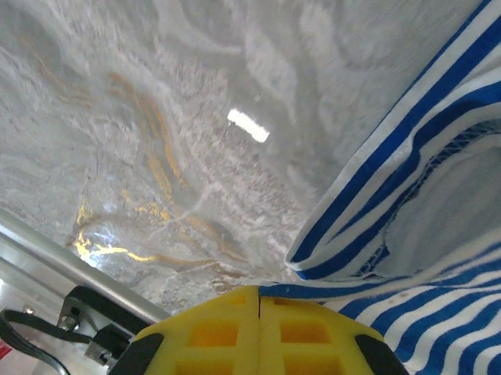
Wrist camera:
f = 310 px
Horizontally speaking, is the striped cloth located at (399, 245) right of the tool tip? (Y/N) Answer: Y
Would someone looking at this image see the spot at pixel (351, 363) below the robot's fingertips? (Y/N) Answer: Y.
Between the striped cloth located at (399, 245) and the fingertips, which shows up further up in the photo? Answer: The striped cloth located at (399, 245).
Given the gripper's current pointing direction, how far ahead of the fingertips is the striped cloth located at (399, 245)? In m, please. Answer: 0.024 m.
